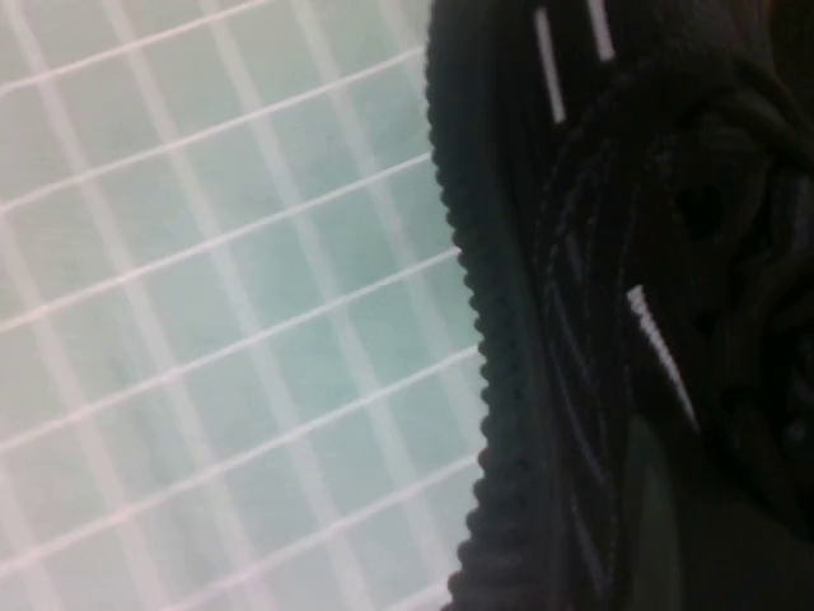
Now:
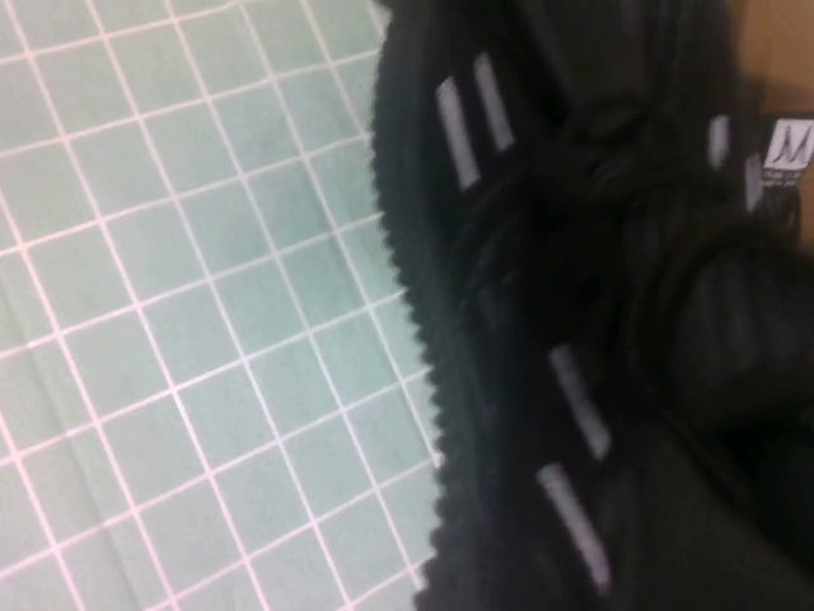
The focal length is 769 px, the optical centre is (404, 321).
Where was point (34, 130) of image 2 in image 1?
[136, 139]
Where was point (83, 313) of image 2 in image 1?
[196, 349]
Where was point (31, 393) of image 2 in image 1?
[143, 441]
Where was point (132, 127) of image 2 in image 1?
[243, 130]
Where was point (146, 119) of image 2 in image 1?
[258, 118]
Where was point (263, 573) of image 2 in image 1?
out of view
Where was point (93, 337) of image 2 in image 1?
[208, 376]
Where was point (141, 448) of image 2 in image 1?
[263, 499]
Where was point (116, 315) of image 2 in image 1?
[231, 349]
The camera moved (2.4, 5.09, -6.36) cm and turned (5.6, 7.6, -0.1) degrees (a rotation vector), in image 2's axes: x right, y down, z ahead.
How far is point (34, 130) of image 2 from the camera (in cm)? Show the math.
Match in image 1: (136, 139)
Lens distortion: small
Corrected for the turn = (136, 139) rotated by (-5.6, -7.6, 0.1) degrees = (22, 208)
Disparity in y = 208 − 130 = 78 px
Pixels from centre = 208 − 321 = -113 px
Depth = (focal length × move down − pixels from centre × move ahead) ÷ disparity = (769 × 5.09 − (-113) × (-6.36)) ÷ 78 = (3914.21 − 718.68) ÷ 78 = 3195.53 ÷ 78 = 41.0 cm
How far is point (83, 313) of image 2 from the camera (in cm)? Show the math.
Match in image 1: (196, 349)
Lens distortion: small
Corrected for the turn = (196, 349) rotated by (-5.6, -7.6, 0.1) degrees = (79, 428)
Disparity in y = 428 − 313 = 115 px
Pixels from centre = 428 − 321 = 107 px
Depth = (focal length × move down − pixels from centre × move ahead) ÷ disparity = (769 × 5.09 − 107 × (-6.36)) ÷ 115 = (3914.21 − (-680.52)) ÷ 115 = 4594.73 ÷ 115 = 40.0 cm
